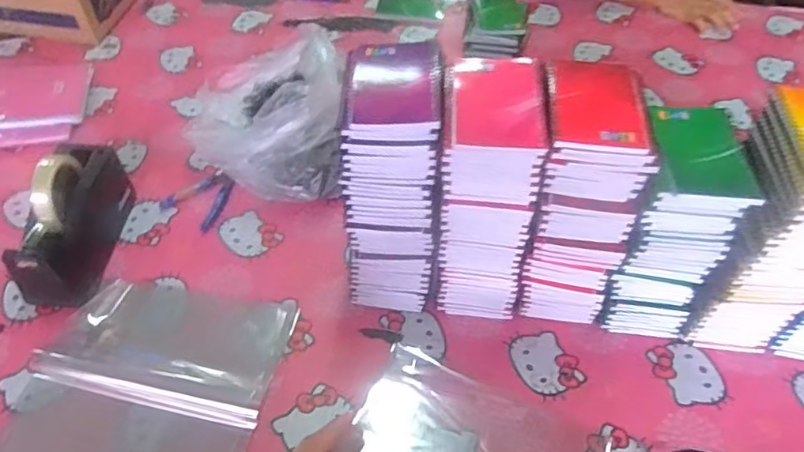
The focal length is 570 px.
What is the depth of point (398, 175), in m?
0.60
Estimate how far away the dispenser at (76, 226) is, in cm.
72.4
